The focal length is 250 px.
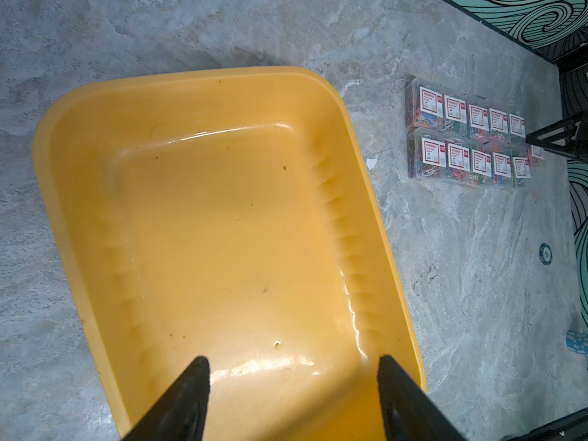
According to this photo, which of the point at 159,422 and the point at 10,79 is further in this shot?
the point at 10,79

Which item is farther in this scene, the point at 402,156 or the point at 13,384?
the point at 402,156

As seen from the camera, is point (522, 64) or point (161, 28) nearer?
point (161, 28)

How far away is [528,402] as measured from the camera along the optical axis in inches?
17.17

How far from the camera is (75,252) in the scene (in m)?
0.16

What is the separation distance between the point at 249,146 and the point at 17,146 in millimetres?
196

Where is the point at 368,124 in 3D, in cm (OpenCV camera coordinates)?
(10.6, -12.8, 35.4)

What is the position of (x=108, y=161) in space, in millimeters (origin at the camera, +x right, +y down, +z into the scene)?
(-169, -51, 225)

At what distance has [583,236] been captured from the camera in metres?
0.55

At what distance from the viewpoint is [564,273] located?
529 mm

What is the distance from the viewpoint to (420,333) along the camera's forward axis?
0.35 metres

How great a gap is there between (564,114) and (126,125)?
885 millimetres

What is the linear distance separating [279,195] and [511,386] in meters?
0.51

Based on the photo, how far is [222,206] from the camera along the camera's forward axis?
26.4 cm

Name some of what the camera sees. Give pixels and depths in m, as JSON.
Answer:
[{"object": "paper clips", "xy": [467, 133], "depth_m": 0.411}, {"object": "yellow storage box", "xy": [219, 229], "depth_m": 0.260}]

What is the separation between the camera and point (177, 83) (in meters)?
0.20

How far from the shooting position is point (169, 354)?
0.754 feet

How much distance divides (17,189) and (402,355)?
0.39m
